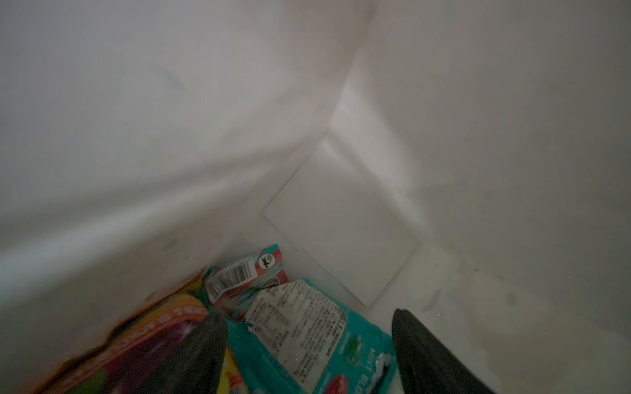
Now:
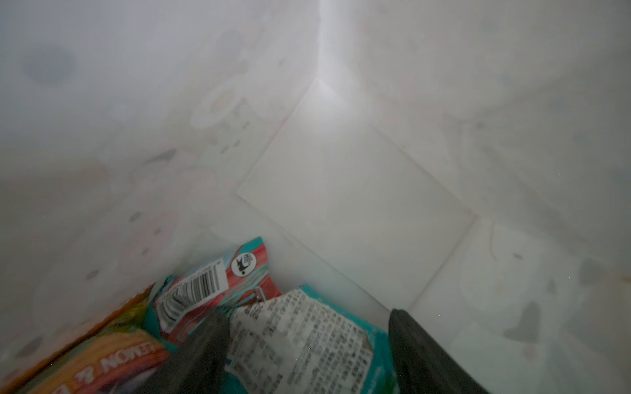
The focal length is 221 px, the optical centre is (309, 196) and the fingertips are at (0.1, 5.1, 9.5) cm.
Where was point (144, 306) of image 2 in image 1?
[199, 284]
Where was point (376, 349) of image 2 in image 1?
[348, 321]
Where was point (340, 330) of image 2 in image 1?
[326, 307]
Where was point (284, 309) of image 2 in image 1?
[292, 290]
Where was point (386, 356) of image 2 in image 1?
[355, 326]
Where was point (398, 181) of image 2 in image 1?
[372, 216]
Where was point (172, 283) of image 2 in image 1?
[215, 271]
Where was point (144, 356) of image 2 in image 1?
[195, 314]
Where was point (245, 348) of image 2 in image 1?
[263, 316]
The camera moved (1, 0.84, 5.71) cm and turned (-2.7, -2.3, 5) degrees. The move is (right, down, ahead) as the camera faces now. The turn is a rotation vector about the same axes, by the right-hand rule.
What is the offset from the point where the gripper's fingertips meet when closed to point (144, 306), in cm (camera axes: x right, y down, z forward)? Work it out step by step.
Match in image 1: (199, 284)
Lens distortion: small
Corrected for the turn = (199, 284) rotated by (2.7, 2.3, -5) degrees = (219, 279)
Shift in x = 219 - 144 = 75 px
Pixels from centre = 219 - 309 = -90 px
Depth = (focal length * move right - pixels from centre * move ahead) / shift = (221 * 1 - (-90) * 5.71) / 75 = (221 - (-513.9)) / 75 = 734.9 / 75 = 9.8 cm
Right of the camera ~ -7.3 cm
Down from the camera ~ 4.6 cm
Offset = (right, down, depth) - fingertips = (-7.3, 4.6, 9.8) - (0.1, 5.1, 9.5) = (-7.4, -0.5, 0.3) cm
Between the fingers? no
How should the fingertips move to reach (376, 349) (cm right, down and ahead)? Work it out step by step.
Match in image 1: (348, 321)
Lens distortion: small
Corrected for the turn = (348, 321) rotated by (2.7, 2.3, -5) degrees = (366, 304)
Shift in y = 304 - 349 = -45 px
Pixels from centre = 304 - 196 = 108 px
Depth = (focal length * move down - pixels from centre * move ahead) / shift = (221 * 0.84 - 108 * 5.71) / (-45) = (185.64 - 616.68) / (-45) = -431.04 / (-45) = 9.6 cm
Right of the camera ~ 2.9 cm
Down from the camera ~ 6.2 cm
Offset = (right, down, depth) - fingertips = (2.9, 6.2, 9.6) - (0.1, 5.1, 9.5) = (2.8, 1.1, 0.1) cm
Between the fingers? maybe
